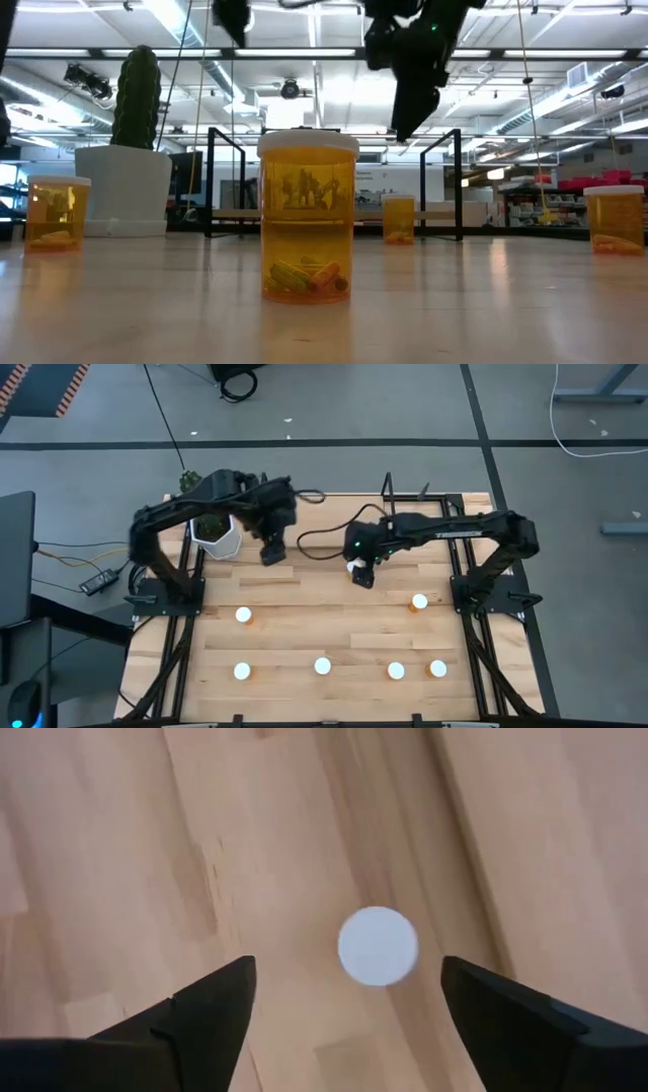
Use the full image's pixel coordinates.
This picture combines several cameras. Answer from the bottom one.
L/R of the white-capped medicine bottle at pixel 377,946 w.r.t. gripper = right
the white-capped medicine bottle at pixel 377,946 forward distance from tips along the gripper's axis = 6.8cm
